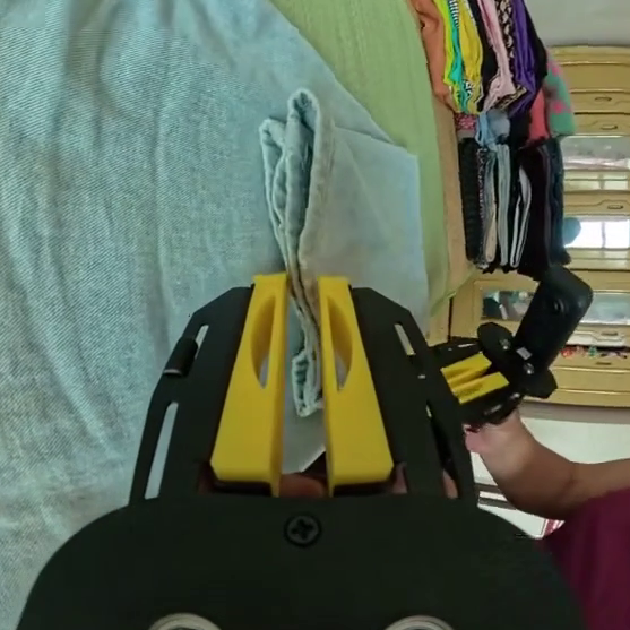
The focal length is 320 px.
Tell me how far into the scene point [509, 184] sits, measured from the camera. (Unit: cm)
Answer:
About 127.4 centimeters
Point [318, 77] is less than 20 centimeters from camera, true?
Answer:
No
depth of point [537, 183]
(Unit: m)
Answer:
About 1.221 meters
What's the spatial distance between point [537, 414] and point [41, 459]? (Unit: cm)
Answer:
About 288.6 centimeters
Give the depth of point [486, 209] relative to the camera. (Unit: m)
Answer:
About 1.348 meters
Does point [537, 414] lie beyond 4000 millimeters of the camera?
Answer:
No
